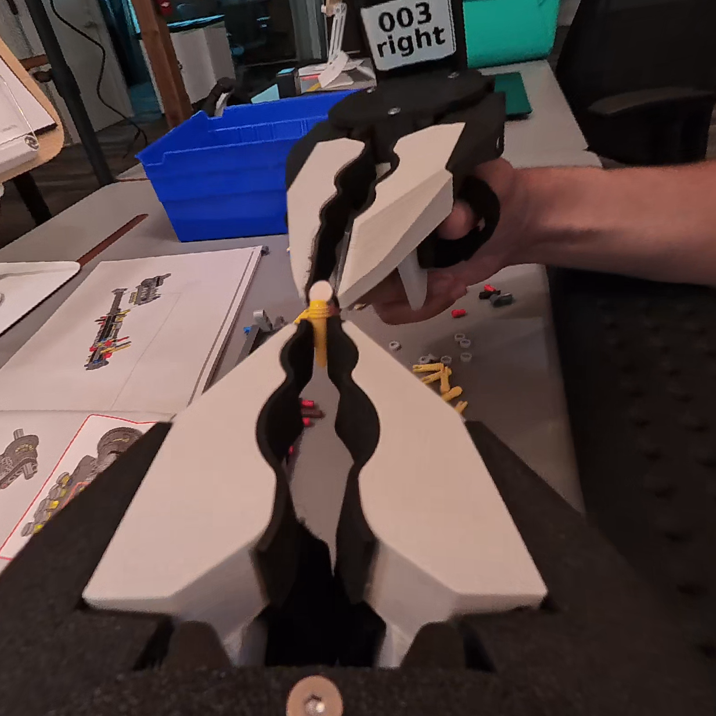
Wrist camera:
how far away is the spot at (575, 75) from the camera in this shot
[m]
1.251 m
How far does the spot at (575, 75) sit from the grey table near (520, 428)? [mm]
1297 mm
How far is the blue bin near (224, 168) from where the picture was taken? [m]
0.490 m
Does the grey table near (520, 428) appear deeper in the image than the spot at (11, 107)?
no
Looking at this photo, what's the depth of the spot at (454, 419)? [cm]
9.9 cm
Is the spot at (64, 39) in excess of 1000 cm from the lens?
no
